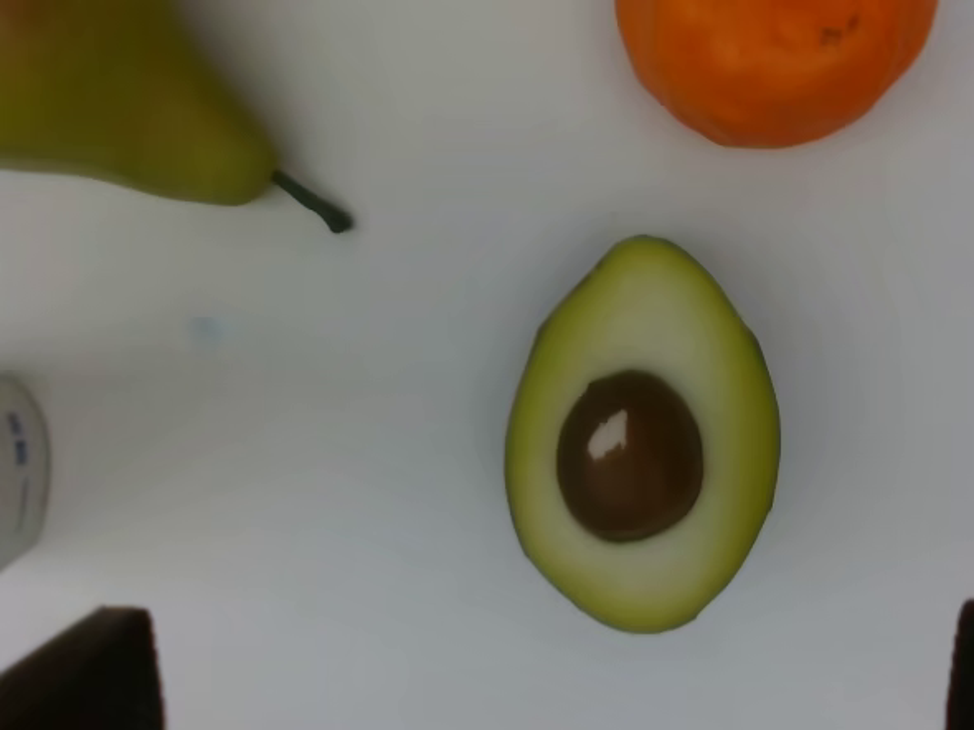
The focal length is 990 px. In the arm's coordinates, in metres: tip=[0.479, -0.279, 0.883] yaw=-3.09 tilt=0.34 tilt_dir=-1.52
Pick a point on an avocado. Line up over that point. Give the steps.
Avocado: at (643, 433)
Spot straight below the gripper: (547, 501)
Error right in the picture ≈ 0.022 m
Error up in the picture ≈ 0.018 m
Picture right, in the arm's axes = (cos(yaw), sin(yaw)) = (cos(-3.09), sin(-3.09)) = (-0.999, -0.052)
Picture up, in the arm's axes = (-sin(yaw), cos(yaw)) = (0.052, -0.999)
Move = error right × picture right + error up × picture up = 0.022 × (-0.999, -0.052) + 0.018 × (0.052, -0.999) = (-0.021, -0.019) m
Target = tip + move = (0.479, -0.279) + (-0.021, -0.019) = (0.458, -0.298) m
Distance to move = √((-0.021)² + (-0.019)²) = 0.028 m
Lined up already (within 0.02 m)? 0.028 ≥ 0.02, so no
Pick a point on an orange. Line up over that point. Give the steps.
Orange: at (776, 58)
Spot straight below the gripper: (547, 501)
Error right in the picture ≈ 0.051 m
Error up in the picture ≈ 0.099 m
Picture right, in the arm's axes = (cos(yaw), sin(yaw)) = (cos(-3.09), sin(-3.09)) = (-0.999, -0.052)
Picture up, in the arm's axes = (-sin(yaw), cos(yaw)) = (0.052, -0.999)
Move = error right × picture right + error up × picture up = 0.051 × (-0.999, -0.052) + 0.099 × (0.052, -0.999) = (-0.046, -0.102) m
Target = tip + move = (0.479, -0.279) + (-0.046, -0.102) = (0.433, -0.381) m
Distance to move = √((-0.046)² + (-0.102)²) = 0.112 m
Lined up already (within 0.02 m)? 0.112 ≥ 0.02, so no
